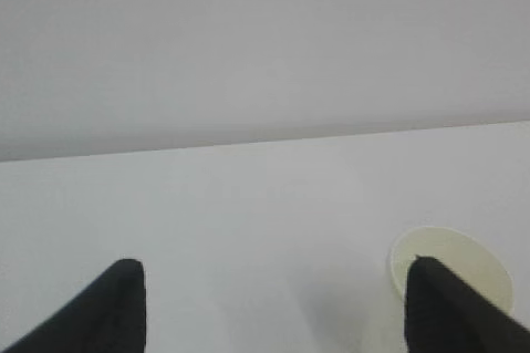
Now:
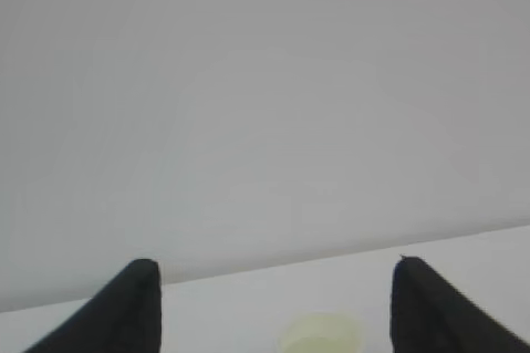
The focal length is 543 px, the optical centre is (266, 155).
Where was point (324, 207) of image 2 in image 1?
[373, 72]
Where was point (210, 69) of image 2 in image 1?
out of view
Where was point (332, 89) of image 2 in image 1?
out of view
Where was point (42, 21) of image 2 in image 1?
out of view
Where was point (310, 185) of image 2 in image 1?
[366, 39]
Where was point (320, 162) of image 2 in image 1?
[389, 8]
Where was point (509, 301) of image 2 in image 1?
out of view
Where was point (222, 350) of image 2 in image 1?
[258, 262]
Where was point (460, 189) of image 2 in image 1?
out of view
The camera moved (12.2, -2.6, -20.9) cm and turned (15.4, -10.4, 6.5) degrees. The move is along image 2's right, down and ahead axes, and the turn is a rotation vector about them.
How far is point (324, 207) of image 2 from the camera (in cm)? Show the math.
Match in image 1: (373, 72)
Lens distortion: small
With the camera's turn undone = (373, 72) rotated by (-15.4, 10.4, -6.5) degrees = (477, 200)
Shift in x = 477 - 324 = 153 px
Pixels from centre = 477 - 266 = 211 px
Depth = (focal length × move right - pixels from centre × move ahead) / shift = (543 × 12.2 - 211 × (-20.9)) / 153 = (6624.6 - (-4409.9)) / 153 = 11034.5 / 153 = 72.1 cm
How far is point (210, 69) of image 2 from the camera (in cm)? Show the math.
Match in image 1: out of view, so can't triangulate
Depth by eye ≈ 60.5 cm
